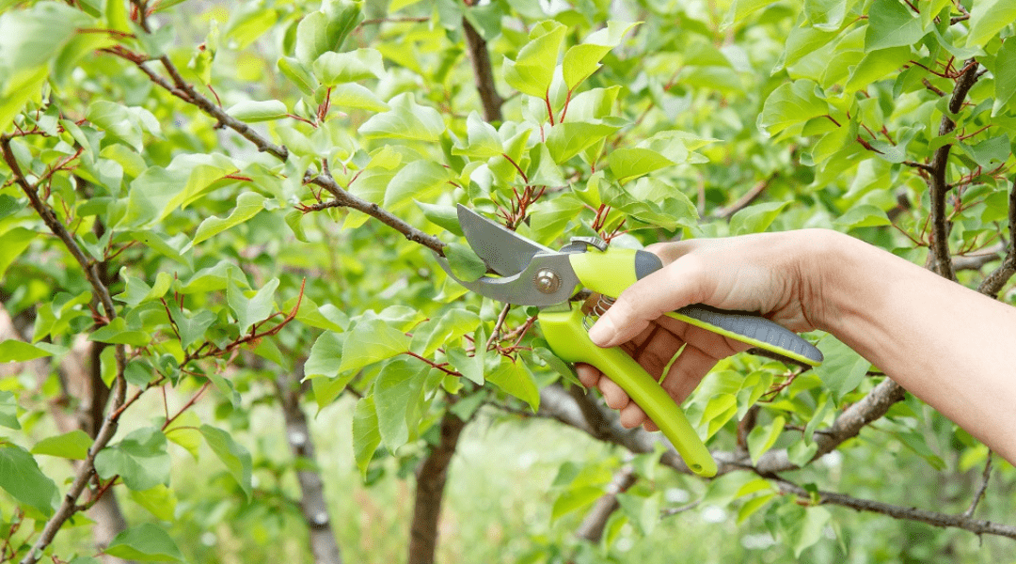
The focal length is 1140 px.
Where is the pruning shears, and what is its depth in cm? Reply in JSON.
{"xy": [608, 281], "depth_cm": 59.5}
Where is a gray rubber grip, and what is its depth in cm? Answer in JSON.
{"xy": [754, 333], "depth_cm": 57.6}
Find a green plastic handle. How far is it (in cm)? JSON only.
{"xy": [706, 318], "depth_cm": 59.8}
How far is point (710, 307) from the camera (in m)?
0.607
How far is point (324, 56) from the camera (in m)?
0.556
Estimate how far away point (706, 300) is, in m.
0.603
